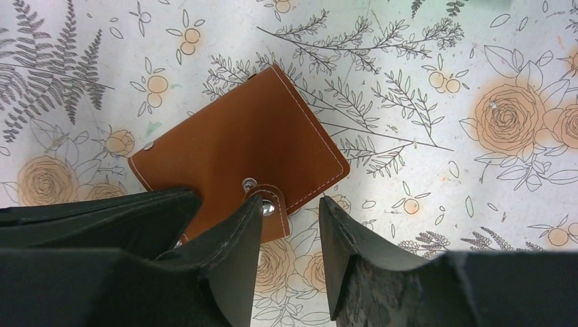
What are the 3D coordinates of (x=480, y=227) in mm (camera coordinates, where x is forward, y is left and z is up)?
(177, -114, -37)

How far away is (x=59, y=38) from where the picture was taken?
18.3 cm

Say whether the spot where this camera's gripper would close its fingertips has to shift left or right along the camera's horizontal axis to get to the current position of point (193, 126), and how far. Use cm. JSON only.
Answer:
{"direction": "left", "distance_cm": 5.4}

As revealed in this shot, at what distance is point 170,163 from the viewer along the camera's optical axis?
0.167m

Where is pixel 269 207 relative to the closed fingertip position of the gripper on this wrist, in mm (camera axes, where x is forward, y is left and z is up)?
(9, 11, -3)

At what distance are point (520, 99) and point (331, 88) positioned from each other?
4.40 inches

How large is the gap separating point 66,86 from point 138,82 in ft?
0.155

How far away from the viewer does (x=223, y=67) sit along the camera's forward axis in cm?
17.9

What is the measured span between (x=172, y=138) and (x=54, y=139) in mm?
86

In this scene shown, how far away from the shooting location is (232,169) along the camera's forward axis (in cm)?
16.3

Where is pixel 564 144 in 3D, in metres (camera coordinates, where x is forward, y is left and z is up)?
(0.173, -0.161, 0.013)

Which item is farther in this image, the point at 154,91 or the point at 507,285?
the point at 154,91

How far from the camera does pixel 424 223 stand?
0.178 metres

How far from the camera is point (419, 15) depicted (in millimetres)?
173

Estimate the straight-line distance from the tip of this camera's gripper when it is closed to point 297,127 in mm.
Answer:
41

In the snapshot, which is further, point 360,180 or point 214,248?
point 360,180

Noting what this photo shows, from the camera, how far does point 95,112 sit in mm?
184

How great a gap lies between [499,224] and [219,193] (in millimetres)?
168

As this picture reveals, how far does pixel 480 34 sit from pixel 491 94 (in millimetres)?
36

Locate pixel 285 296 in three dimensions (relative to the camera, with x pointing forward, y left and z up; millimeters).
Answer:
(184, 4, -81)

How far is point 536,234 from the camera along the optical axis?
0.176 metres

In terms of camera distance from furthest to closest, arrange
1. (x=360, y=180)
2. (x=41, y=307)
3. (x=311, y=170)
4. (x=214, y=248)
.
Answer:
(x=360, y=180) → (x=311, y=170) → (x=214, y=248) → (x=41, y=307)

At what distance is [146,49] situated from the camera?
181mm

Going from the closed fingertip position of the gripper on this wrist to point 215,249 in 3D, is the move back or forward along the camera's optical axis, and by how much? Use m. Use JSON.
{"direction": "back", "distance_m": 0.069}

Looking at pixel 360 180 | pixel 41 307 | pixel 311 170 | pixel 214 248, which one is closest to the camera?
pixel 41 307

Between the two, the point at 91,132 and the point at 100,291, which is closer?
the point at 100,291

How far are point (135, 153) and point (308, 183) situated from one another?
0.336 feet
